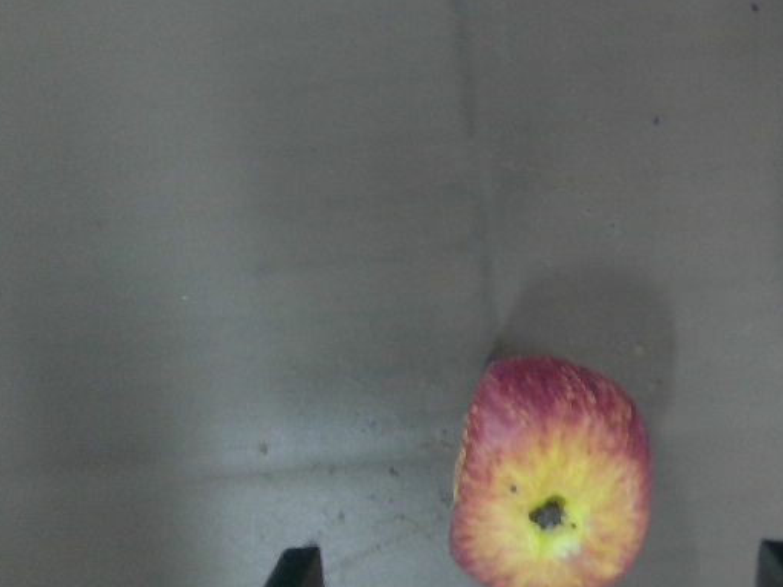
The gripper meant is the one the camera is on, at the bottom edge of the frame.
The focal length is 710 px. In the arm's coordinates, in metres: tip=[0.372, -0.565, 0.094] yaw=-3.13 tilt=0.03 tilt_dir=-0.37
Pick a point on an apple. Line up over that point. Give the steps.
Apple: at (552, 465)
Where the gripper would land: (531, 516)
Offset right in the picture ≈ 0.005 m
Offset up in the picture ≈ 0.013 m
Picture right, in the arm's axes = (cos(yaw), sin(yaw)) = (cos(-3.13), sin(-3.13)) = (-1.000, -0.012)
Picture up, in the arm's axes = (-sin(yaw), cos(yaw)) = (0.012, -1.000)
Move = offset right × picture right + offset up × picture up = 0.005 × (-1.000, -0.012) + 0.013 × (0.012, -1.000) = (-0.005, -0.013) m
Goal = tip + move = (0.372, -0.565) + (-0.005, -0.013) = (0.367, -0.578) m
Distance to move = √((-0.005)² + (-0.013)²) = 0.014 m
Lined up already (within 0.02 m)? 0.014 < 0.02, so yes
